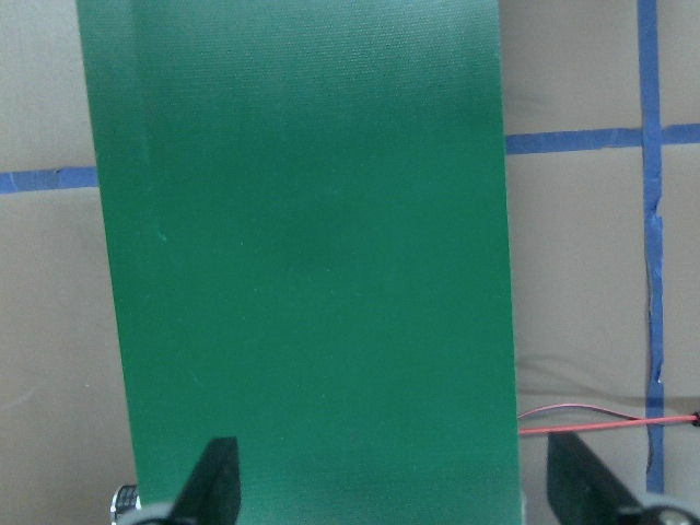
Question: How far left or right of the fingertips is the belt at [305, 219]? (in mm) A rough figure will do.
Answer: Left by 29 millimeters

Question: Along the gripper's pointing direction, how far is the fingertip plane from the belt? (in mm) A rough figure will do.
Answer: Around 33 millimeters

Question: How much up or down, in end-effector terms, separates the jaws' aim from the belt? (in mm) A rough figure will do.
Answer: Up by 71 millimeters

